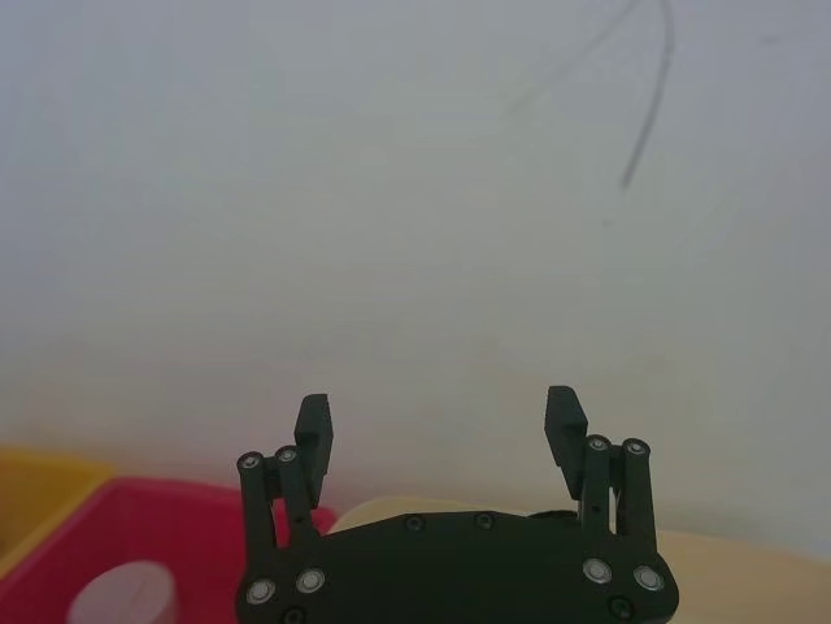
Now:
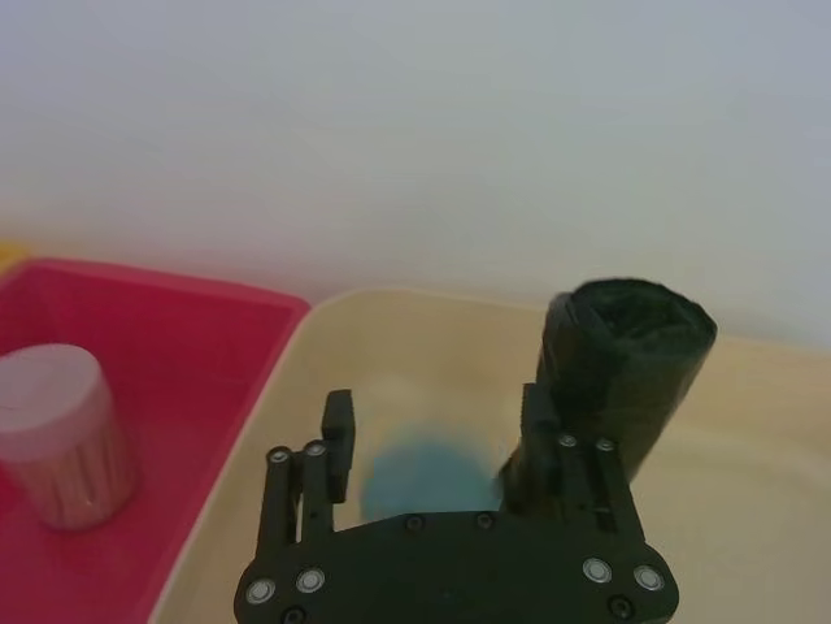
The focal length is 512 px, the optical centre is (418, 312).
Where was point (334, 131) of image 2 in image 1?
[351, 373]
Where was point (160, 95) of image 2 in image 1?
[222, 349]
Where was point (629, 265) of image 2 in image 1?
hidden
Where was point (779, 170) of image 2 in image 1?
[694, 396]
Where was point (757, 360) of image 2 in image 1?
[712, 552]
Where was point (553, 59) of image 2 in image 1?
[511, 325]
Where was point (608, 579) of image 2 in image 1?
on the gripper
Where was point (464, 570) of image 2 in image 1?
on the gripper
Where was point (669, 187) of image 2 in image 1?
[612, 409]
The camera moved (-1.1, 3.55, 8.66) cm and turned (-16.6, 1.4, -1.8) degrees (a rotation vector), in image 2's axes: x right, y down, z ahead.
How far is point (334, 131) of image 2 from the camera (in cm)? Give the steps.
Match in image 1: (351, 373)
Lens distortion: small
With the camera's turn undone = (351, 373) rotated by (16.6, -1.4, 1.8) degrees = (338, 221)
Parallax in y = 221 − 131 = 90 px
Pixels from centre = 221 − 312 = -91 px
Depth = (focal length × move down − pixels from centre × move ahead) / parallax = (512 × 3.55 − (-91) × 8.66) / 90 = (1817.6 − (-788.06)) / 90 = 2605.66 / 90 = 29.0 cm
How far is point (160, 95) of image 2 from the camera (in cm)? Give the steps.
Match in image 1: (222, 349)
Lens distortion: small
With the camera's turn undone = (222, 349) rotated by (16.6, -1.4, 1.8) degrees = (204, 192)
Parallax in y = 192 − 95 = 97 px
Pixels from centre = 192 − 312 = -120 px
Depth = (focal length × move down − pixels from centre × move ahead) / parallax = (512 × 3.55 − (-120) × 8.66) / 97 = (1817.6 − (-1039.2)) / 97 = 2856.8 / 97 = 29.5 cm
